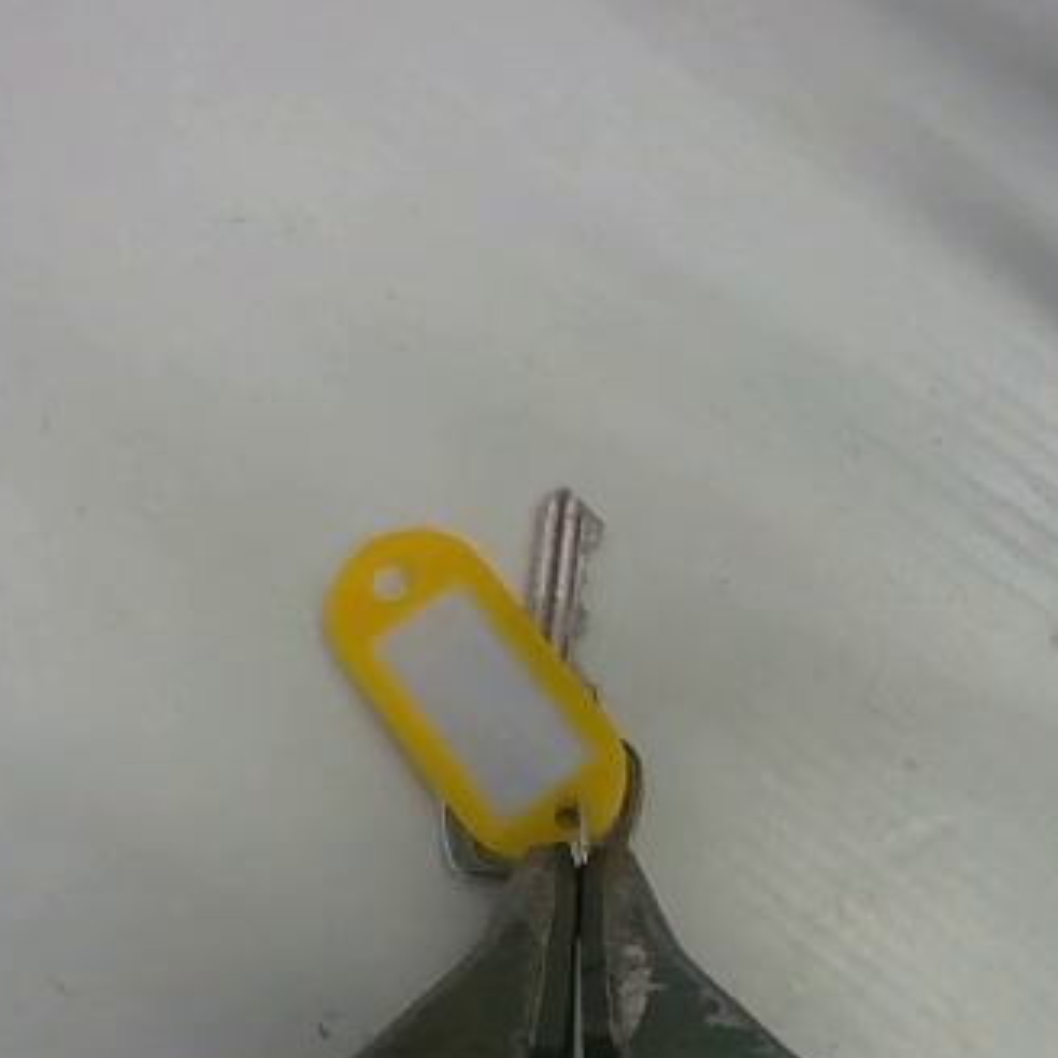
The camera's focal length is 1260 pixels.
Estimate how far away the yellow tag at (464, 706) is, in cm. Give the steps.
Real span ≈ 2.2 cm
Opposite edges: (409, 752), (543, 642)
Apparent span = sqrt((543 - 409)^2 + (752 - 642)^2) = 173 px
Distance = focal length * real span / apparent span = 1260 * 2.2 / 173 = 16.0 cm
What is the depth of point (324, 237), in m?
0.178
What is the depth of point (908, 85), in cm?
18.8
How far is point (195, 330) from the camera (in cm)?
17.3
